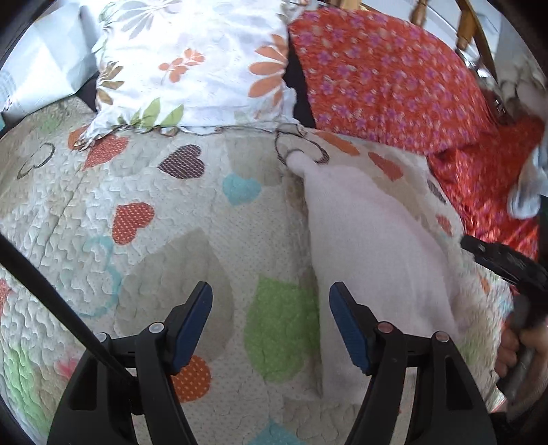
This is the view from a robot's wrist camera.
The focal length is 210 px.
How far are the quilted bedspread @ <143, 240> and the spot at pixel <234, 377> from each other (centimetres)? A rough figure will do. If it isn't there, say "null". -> About 16 centimeters.
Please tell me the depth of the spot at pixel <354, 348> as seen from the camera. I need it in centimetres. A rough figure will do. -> It's about 7 centimeters away.
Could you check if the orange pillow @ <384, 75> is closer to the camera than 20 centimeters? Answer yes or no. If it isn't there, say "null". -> No
